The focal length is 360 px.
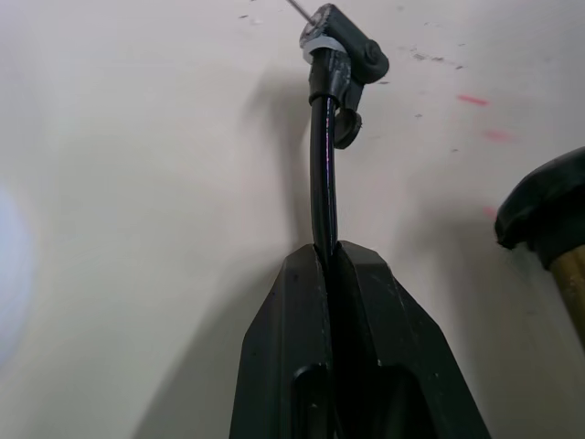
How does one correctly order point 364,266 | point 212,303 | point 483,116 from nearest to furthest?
1. point 364,266
2. point 212,303
3. point 483,116

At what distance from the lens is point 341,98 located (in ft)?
0.352

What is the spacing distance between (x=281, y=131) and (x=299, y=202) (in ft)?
0.097

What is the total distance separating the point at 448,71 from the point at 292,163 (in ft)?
0.283

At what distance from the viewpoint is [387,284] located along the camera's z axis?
0.070m

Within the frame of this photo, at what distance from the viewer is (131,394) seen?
83 millimetres

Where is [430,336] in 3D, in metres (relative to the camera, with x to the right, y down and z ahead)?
(0.024, 0.020, 0.063)

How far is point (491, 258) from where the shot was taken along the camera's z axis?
10.6cm

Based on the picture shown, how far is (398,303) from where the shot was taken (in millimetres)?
66

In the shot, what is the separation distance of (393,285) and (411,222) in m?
0.046

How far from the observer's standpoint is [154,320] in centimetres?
9.3

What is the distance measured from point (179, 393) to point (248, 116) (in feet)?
0.296

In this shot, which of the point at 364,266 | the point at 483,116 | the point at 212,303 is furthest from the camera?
the point at 483,116

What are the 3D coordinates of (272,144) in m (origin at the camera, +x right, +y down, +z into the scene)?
(-0.007, -0.026, 0.122)

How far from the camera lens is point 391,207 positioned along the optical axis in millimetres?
113

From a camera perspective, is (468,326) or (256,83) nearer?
(468,326)

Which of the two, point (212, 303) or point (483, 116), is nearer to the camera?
point (212, 303)

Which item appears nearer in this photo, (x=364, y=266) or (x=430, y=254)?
(x=364, y=266)

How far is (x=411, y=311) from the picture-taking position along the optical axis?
66mm

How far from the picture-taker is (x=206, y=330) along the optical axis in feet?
0.302

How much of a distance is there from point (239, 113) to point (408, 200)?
6.6 cm

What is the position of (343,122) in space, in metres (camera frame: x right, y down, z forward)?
(0.015, -0.030, 0.110)

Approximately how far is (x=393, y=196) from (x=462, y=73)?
7.8 cm
